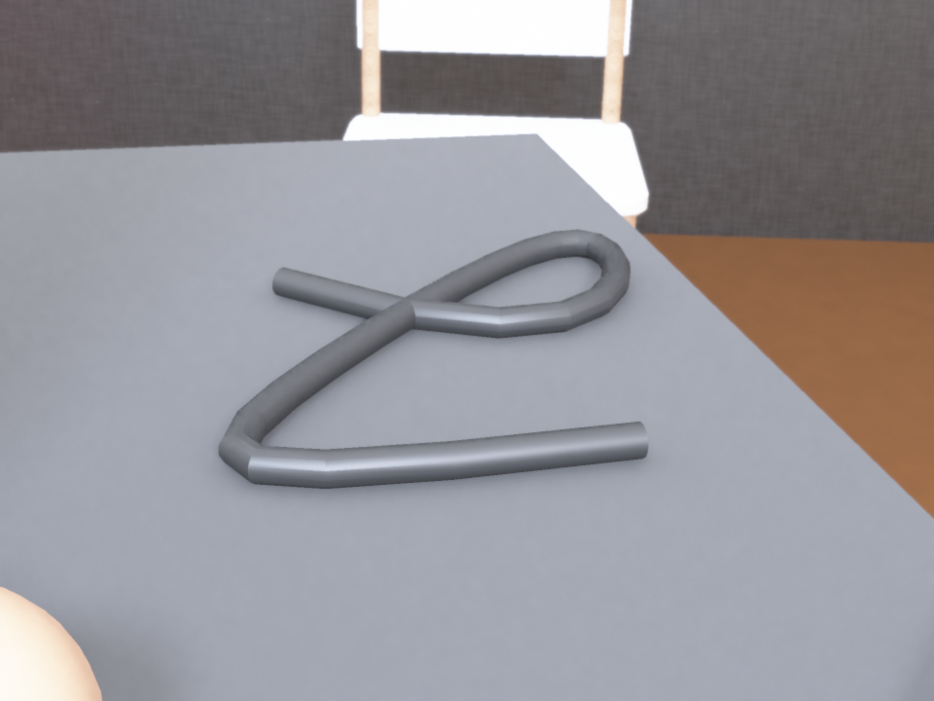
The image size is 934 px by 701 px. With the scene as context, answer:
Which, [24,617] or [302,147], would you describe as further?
[302,147]

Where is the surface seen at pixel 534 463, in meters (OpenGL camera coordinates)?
(0.011, -0.019, -0.241)

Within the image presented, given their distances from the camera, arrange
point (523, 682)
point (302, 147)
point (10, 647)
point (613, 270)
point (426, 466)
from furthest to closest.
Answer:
point (302, 147)
point (613, 270)
point (426, 466)
point (523, 682)
point (10, 647)

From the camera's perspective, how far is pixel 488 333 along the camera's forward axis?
29.5 centimetres

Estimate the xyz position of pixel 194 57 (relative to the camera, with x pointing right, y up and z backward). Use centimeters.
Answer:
(-58.6, 62.8, -309.8)

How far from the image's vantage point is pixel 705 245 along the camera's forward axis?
10.353 ft

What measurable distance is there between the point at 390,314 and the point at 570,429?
61 mm

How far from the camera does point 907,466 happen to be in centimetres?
221.8

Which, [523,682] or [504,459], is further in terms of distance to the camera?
[504,459]

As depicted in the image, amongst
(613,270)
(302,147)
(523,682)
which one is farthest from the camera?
(302,147)

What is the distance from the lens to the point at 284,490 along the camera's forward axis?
0.776 ft

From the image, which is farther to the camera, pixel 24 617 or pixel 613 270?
pixel 613 270

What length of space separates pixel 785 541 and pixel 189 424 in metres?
0.106

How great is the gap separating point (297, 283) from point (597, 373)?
0.232 feet

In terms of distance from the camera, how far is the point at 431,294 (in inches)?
11.95

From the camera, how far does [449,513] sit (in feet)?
0.757

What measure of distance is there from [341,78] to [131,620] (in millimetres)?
2978

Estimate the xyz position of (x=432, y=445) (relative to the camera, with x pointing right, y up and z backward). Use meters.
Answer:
(-0.006, -0.016, -0.238)

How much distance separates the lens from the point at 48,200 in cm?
37.6

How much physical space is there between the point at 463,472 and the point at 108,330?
9.7 centimetres

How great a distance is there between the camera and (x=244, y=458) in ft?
0.773

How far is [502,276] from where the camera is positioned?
1.071ft

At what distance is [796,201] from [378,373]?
3012mm
